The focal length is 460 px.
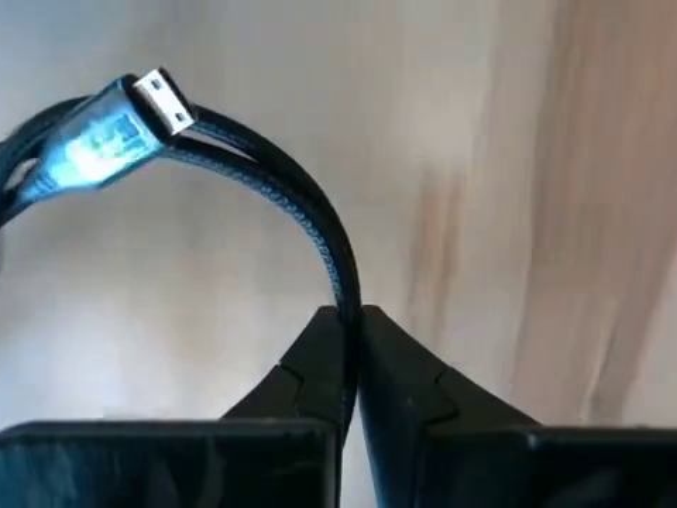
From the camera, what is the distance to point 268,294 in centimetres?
12.9

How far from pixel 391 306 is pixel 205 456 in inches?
3.94

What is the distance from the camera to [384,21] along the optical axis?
111mm

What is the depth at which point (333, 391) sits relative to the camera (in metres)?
0.07

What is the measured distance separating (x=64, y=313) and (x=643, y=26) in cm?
17.1

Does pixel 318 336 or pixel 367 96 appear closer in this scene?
pixel 318 336

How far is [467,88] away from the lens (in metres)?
0.12

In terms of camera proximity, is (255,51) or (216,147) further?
(255,51)

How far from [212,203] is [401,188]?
0.166 ft

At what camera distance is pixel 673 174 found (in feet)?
0.40

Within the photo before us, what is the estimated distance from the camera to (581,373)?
137 millimetres

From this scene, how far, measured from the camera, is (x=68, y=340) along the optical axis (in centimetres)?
13.2

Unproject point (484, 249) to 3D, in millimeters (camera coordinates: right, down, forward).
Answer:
(39, -1, 126)

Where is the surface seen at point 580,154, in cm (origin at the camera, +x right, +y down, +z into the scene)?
(6.1, -2.5, 12.0)

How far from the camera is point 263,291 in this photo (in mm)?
129

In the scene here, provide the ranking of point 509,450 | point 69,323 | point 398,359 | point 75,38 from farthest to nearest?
1. point 69,323
2. point 75,38
3. point 398,359
4. point 509,450

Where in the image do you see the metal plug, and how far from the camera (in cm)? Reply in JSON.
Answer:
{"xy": [162, 99], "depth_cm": 7.9}

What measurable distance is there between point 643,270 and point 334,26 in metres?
0.10

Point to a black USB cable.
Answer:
(278, 171)
